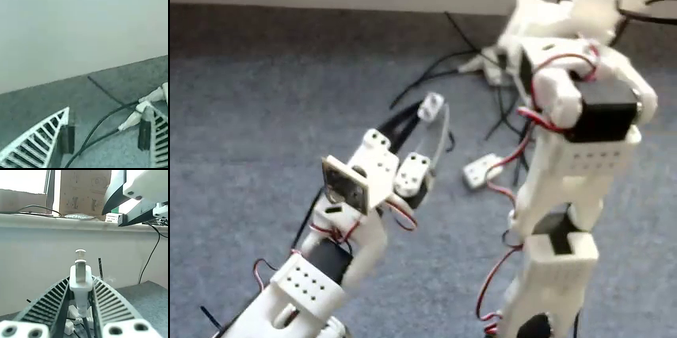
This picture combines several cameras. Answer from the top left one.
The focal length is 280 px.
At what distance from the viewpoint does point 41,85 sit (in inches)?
21.01

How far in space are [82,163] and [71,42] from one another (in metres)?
0.19

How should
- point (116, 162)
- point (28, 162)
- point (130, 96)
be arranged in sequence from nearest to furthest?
point (28, 162) → point (116, 162) → point (130, 96)

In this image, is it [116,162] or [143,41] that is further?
[143,41]

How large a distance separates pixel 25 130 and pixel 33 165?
398 millimetres

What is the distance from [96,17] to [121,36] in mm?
59

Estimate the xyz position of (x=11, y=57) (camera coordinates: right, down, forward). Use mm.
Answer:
(-125, -46, 485)

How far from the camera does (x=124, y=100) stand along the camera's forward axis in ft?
1.49

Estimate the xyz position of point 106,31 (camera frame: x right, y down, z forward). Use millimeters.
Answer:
(36, -84, 441)

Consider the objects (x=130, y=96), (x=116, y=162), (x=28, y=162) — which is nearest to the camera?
(x=28, y=162)

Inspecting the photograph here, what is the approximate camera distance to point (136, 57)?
487 mm

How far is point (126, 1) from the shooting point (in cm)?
39.4

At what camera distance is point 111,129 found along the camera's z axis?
1.417 ft

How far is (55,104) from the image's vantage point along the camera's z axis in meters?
0.49

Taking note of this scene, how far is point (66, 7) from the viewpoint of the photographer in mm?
402

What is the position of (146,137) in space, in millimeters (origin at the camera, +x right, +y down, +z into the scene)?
(26, 22, 117)

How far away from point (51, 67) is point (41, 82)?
44 mm

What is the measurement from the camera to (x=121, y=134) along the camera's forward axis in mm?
421

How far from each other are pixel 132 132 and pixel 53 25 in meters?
0.20

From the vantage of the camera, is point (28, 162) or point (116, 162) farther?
point (116, 162)

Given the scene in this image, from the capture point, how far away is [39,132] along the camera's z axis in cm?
11.3

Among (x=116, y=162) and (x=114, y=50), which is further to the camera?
(x=114, y=50)

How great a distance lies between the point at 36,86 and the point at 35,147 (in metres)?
0.44
